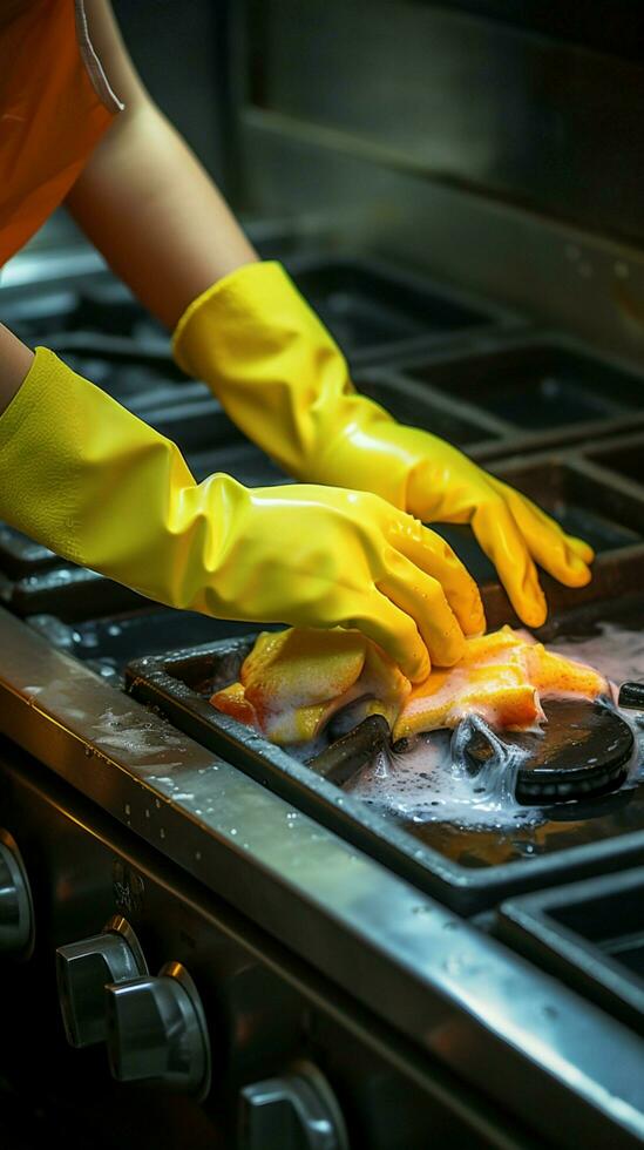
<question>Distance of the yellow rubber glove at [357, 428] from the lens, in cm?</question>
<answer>The yellow rubber glove at [357, 428] sits about 163.7 centimeters away.</answer>
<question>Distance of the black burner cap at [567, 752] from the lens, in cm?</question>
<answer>The black burner cap at [567, 752] sits about 138.3 centimeters away.</answer>
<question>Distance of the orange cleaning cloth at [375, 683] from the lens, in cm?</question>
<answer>The orange cleaning cloth at [375, 683] sits about 144.3 centimeters away.</answer>
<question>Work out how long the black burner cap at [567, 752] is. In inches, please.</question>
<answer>Roughly 3.3 inches at its longest.</answer>
